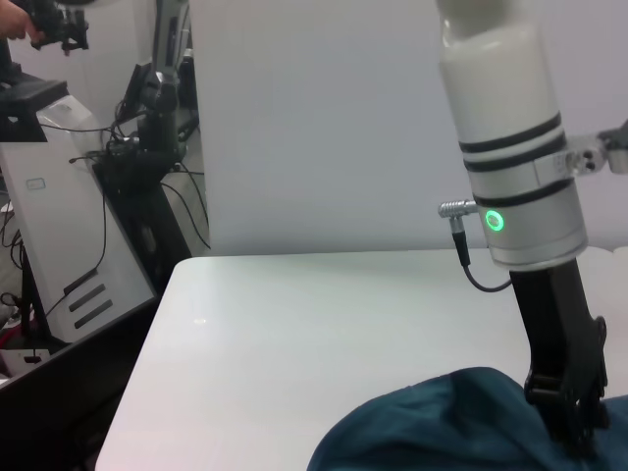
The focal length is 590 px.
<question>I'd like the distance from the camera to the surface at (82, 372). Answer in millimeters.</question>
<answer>About 687 mm</answer>
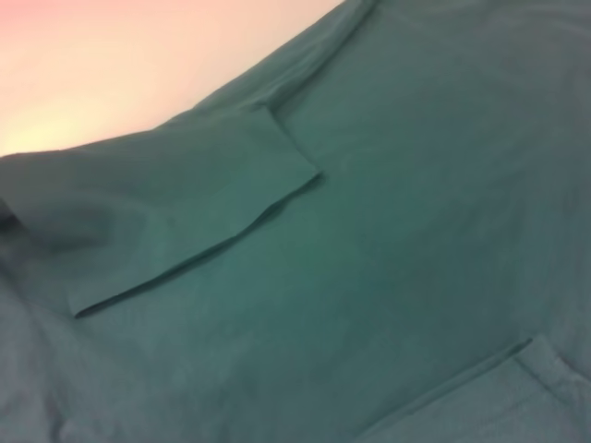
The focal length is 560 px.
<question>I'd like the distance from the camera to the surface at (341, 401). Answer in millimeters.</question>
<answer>About 300 mm</answer>
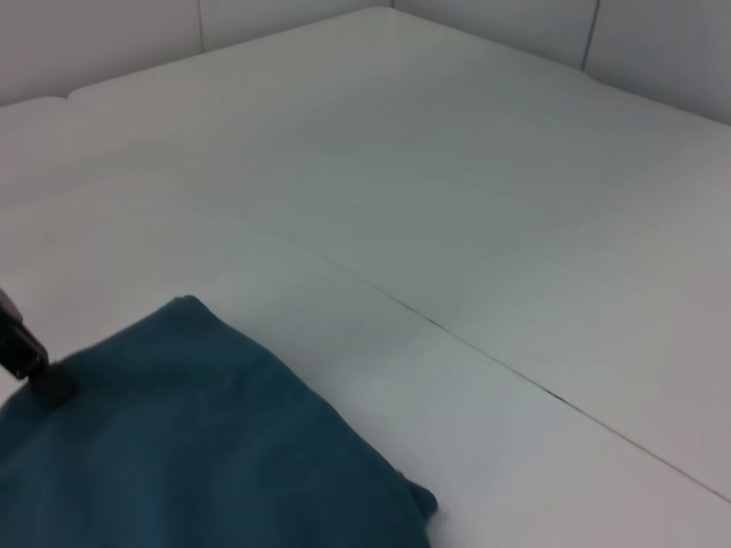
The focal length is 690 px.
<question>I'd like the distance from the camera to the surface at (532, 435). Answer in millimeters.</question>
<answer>About 450 mm</answer>
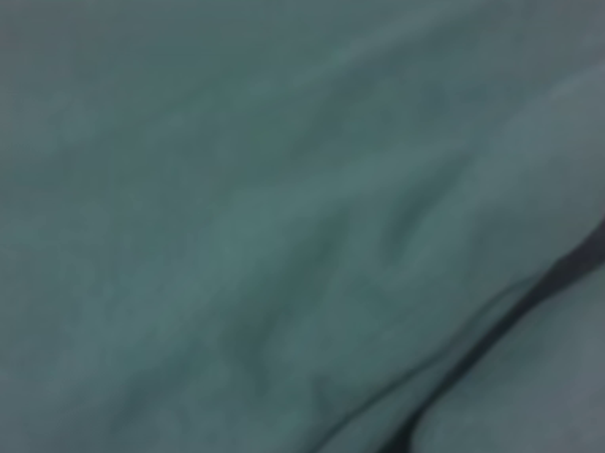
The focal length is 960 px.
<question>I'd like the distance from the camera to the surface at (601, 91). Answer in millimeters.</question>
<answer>About 235 mm</answer>
